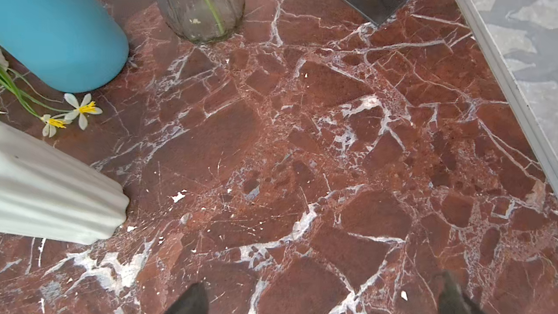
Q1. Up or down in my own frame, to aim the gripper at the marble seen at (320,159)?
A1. Down

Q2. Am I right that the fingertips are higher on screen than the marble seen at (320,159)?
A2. No

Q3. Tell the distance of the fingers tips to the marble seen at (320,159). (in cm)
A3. Roughly 23.9 cm

